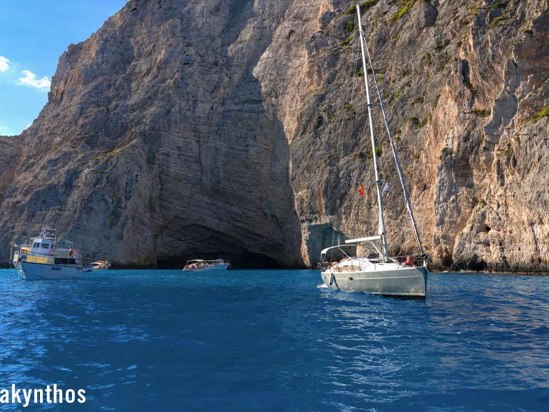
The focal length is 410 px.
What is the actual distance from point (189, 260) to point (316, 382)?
59029 millimetres

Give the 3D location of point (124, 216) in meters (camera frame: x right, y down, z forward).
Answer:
(-22.61, 1.55, 62.05)

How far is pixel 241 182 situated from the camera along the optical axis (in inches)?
2458

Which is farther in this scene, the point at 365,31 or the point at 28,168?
the point at 28,168

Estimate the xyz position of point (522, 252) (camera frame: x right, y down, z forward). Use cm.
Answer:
(2097, 392, 3510)

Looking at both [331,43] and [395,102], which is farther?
[331,43]

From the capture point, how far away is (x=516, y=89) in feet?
128

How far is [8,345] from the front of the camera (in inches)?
439

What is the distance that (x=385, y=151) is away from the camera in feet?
162

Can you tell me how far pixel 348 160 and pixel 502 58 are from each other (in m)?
19.8

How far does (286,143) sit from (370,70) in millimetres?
15225

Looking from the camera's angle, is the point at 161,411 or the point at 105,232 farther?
the point at 105,232

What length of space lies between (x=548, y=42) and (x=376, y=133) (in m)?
19.3

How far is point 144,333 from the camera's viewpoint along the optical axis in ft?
41.2

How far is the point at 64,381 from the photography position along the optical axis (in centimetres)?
809

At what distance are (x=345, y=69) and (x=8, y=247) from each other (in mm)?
58707

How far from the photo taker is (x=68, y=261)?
136ft

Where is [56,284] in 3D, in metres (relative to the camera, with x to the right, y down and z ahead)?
(-17.41, 6.29, 32.86)

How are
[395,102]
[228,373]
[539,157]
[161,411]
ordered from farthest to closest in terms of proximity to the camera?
[395,102] → [539,157] → [228,373] → [161,411]

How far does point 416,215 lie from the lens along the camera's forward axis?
149 ft

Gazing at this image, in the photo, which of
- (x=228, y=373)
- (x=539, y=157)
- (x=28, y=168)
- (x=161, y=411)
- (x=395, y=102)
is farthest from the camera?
(x=28, y=168)

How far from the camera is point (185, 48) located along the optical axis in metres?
71.2

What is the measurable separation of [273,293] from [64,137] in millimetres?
64309
